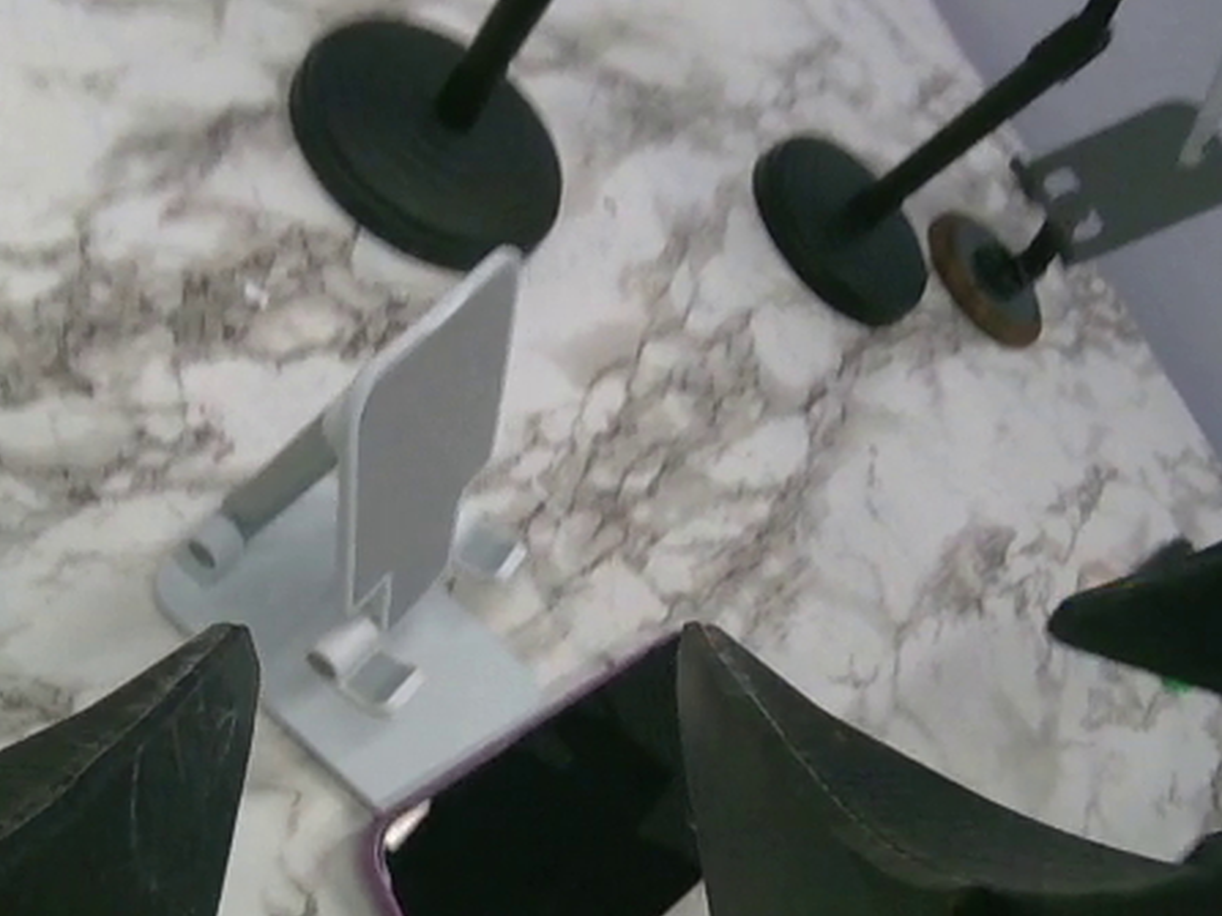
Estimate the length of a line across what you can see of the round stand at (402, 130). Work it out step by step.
Real span ≈ 10.7 cm
Opposite edges: (306, 61), (546, 234)
Apparent span = √((546 − 306)² + (234 − 61)²) = 296 px
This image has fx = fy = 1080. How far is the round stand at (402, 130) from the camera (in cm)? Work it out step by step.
Depth = focal length × real span / apparent span = 1080 × 10.7 / 296 = 39.0 cm
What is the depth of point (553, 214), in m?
0.42
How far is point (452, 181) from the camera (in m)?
0.39
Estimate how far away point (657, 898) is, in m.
0.32
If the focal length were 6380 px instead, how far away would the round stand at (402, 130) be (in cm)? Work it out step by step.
Depth = focal length × real span / apparent span = 6380 × 10.7 / 296 = 230.6 cm
